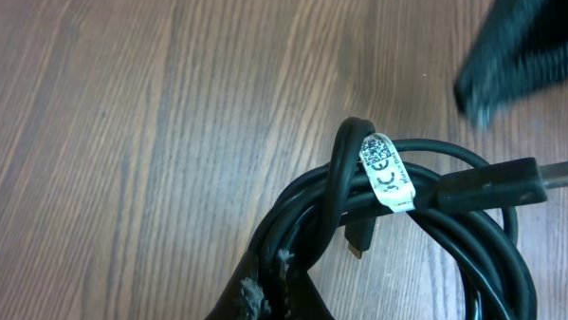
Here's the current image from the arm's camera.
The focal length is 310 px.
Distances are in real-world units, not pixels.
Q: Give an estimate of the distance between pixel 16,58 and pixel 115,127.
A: It's about 0.120 metres.
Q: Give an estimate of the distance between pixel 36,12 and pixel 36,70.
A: It's about 0.062 metres.
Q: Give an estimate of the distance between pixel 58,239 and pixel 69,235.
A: It's about 0.010 metres.
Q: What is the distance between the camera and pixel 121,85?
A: Looks like 0.285 metres.
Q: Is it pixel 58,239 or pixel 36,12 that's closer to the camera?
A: Pixel 58,239.
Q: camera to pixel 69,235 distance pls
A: The depth is 0.255 metres.
